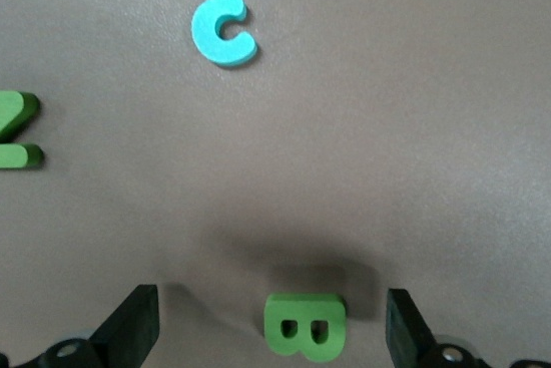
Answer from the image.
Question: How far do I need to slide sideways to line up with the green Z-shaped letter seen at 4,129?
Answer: left by 10.3 centimetres

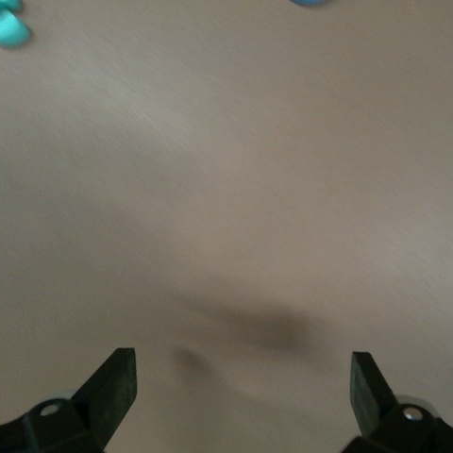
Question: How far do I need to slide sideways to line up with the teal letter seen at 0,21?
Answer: left by 11.6 centimetres

